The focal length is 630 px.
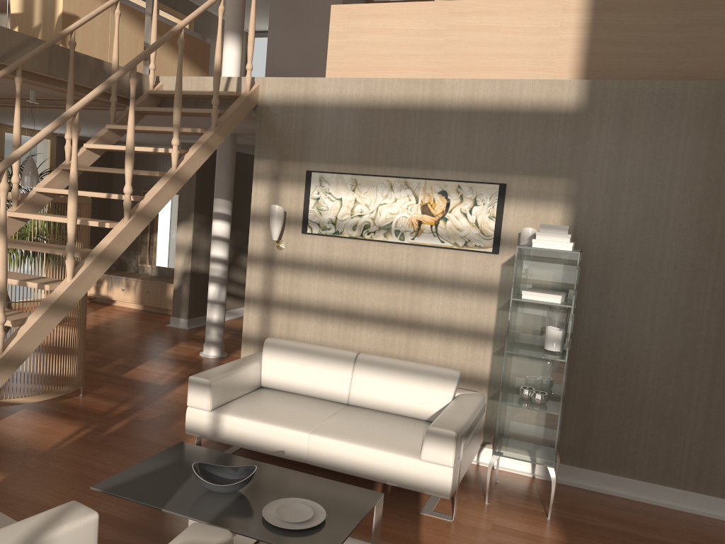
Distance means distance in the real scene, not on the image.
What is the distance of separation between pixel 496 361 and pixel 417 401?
69 centimetres

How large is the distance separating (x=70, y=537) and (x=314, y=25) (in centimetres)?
785

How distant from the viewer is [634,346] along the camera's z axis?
13.4 feet

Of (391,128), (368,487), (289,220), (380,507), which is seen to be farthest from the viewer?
(289,220)

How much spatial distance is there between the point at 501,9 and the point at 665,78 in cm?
121

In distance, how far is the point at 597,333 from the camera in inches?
165

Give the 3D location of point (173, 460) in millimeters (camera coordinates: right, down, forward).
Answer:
(-1024, 1021, 3409)

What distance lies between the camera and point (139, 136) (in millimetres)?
7970

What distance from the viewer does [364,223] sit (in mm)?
4713

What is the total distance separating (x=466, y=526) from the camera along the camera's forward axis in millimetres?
3568

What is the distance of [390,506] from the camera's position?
3737 millimetres

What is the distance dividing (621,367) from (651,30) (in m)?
2.23

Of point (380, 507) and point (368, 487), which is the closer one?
point (380, 507)

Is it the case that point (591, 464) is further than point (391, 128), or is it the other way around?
point (391, 128)

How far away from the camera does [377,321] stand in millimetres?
4738

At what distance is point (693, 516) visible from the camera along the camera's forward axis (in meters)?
3.96

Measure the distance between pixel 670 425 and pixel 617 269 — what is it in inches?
41.6

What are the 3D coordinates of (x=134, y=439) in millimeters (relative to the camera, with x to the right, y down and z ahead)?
(-1593, 1172, 4395)

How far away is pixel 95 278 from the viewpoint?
360 cm

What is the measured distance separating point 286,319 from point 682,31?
3.44 m

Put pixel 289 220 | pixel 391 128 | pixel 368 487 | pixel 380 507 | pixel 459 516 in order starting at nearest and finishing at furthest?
1. pixel 380 507
2. pixel 459 516
3. pixel 368 487
4. pixel 391 128
5. pixel 289 220

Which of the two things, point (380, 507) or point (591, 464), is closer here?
point (380, 507)

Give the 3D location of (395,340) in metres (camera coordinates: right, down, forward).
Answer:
(0.25, 0.51, 4.70)
